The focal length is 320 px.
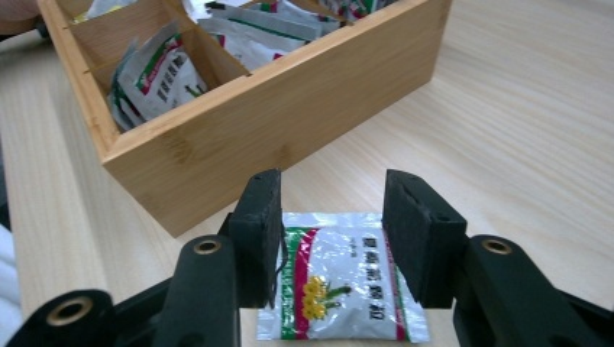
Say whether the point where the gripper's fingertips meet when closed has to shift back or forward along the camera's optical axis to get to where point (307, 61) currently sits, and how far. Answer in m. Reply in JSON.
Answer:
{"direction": "forward", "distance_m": 0.056}

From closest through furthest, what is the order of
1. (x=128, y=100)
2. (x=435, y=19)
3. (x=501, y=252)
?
(x=501, y=252), (x=128, y=100), (x=435, y=19)

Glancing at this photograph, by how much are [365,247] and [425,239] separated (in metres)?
0.107

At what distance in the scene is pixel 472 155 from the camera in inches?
8.29

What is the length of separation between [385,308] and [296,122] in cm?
11.5

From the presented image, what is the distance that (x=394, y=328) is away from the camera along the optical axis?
0.490ft

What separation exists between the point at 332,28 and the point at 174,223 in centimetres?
14.7

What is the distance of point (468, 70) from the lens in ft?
0.872

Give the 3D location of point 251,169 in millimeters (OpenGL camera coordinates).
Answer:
(-34, 2, -196)

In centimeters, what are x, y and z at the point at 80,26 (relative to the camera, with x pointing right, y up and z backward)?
(-16.0, 10.4, -22.1)

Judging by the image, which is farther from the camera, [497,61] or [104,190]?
[497,61]

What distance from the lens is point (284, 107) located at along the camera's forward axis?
7.06 inches

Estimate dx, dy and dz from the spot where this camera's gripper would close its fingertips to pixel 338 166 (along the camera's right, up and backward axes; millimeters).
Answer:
(13, 11, -102)

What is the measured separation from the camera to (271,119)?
0.588 feet

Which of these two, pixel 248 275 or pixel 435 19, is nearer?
pixel 248 275

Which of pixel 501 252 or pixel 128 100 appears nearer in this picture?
pixel 501 252

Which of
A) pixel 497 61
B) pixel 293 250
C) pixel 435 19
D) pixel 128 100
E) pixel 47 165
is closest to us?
pixel 128 100

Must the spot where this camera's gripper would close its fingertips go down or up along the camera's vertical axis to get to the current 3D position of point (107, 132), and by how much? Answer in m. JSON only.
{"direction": "up", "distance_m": 0.026}

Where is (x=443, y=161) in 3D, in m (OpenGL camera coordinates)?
(0.092, 0.008, -0.209)

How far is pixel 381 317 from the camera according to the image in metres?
0.153

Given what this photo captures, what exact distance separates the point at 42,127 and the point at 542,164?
15.33 inches

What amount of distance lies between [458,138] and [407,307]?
0.412 ft

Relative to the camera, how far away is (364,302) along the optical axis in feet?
0.517

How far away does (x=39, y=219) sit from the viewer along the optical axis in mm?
212

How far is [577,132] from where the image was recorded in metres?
0.214

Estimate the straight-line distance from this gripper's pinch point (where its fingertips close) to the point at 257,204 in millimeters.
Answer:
40

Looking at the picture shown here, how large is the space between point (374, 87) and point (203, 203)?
137 mm
